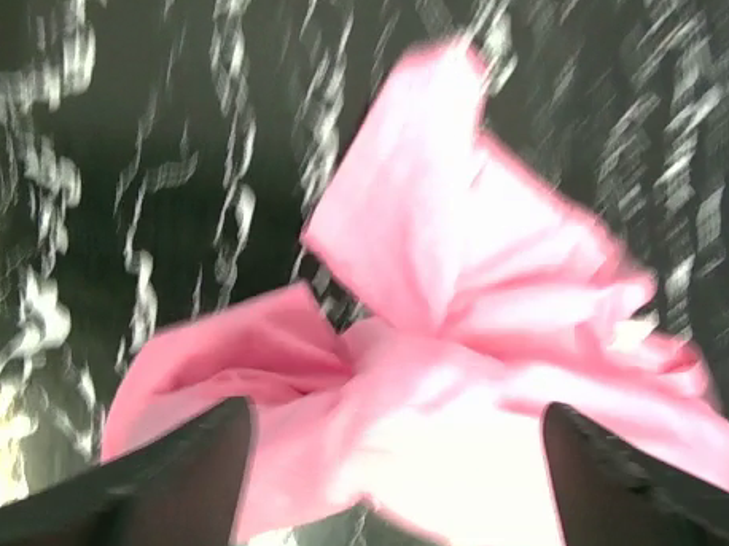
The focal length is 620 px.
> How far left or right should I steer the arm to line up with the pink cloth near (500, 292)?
6.8 centimetres to the right
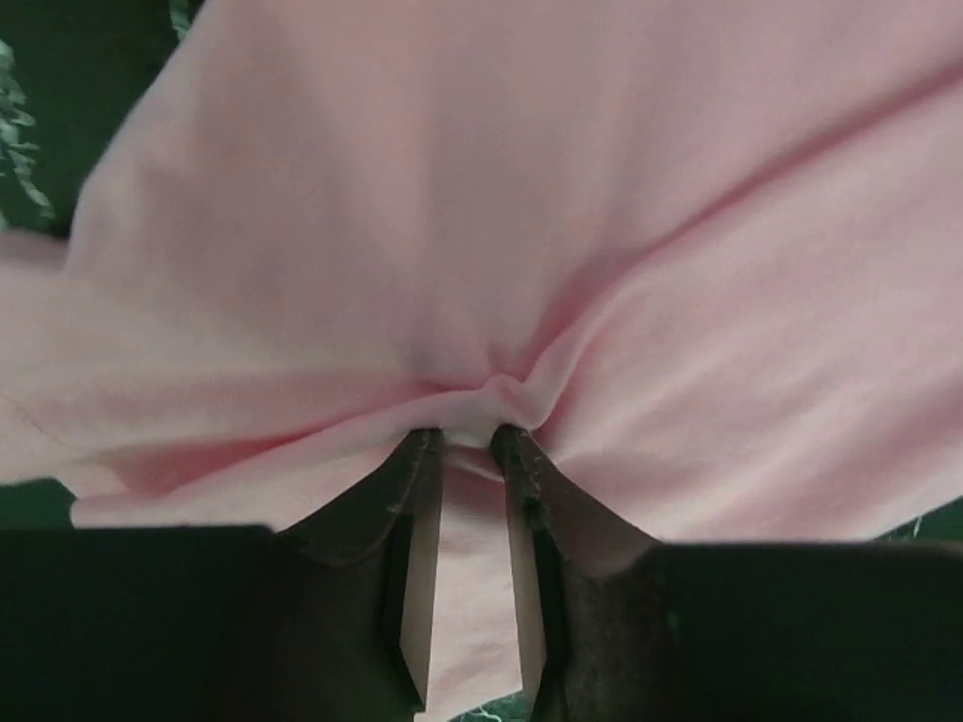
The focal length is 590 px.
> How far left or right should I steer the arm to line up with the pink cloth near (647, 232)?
3.6 centimetres to the right
